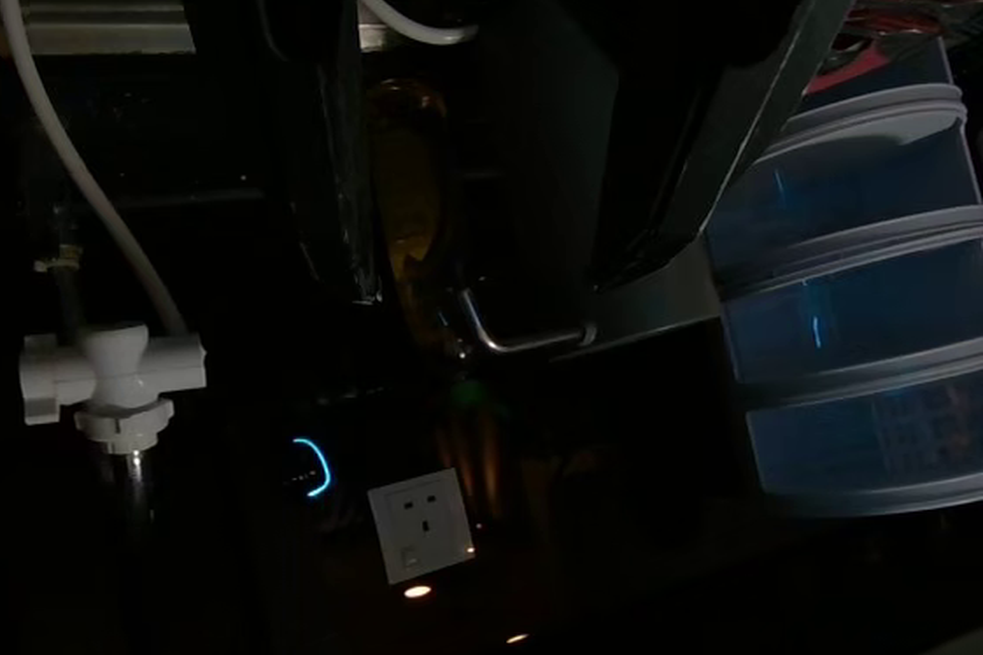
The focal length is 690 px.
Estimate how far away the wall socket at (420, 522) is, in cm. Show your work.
Actual size: about 7.9 cm
Opposite edges: (410, 480), (432, 570)
Size in pixels = sqrt((432 - 410)^2 + (570 - 480)^2) = 93 px
Distance from the camera = focal length * actual size / size in pixels = 690 * 7.9 / 93 = 58.6 cm
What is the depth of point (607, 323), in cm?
44.1
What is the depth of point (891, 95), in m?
0.517
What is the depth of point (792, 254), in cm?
54.6
